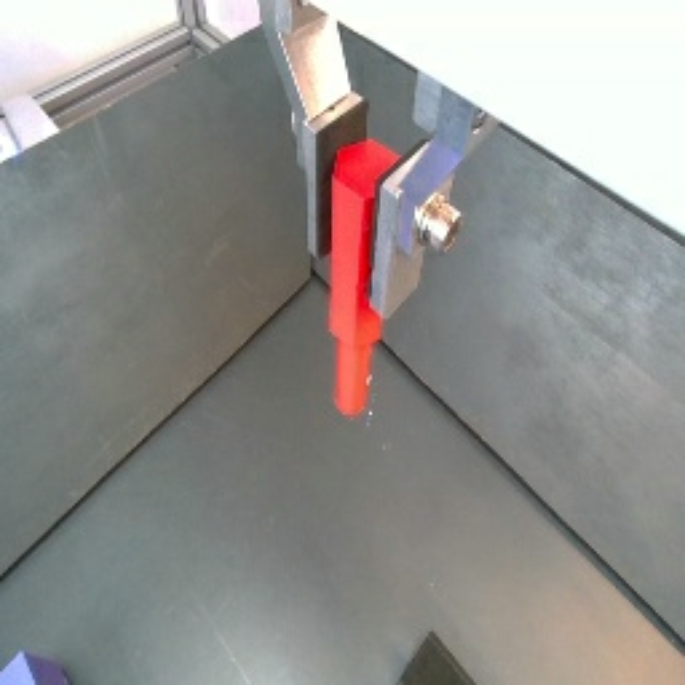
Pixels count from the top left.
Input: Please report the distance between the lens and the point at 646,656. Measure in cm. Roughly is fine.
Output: roughly 33 centimeters
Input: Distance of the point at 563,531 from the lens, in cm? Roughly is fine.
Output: roughly 38 centimeters
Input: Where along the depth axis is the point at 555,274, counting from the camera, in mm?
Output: roughly 345 millimeters
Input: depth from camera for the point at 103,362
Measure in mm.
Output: roughly 374 millimeters
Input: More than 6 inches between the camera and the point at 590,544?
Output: yes
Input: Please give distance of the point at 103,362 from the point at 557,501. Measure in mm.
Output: roughly 421 millimeters
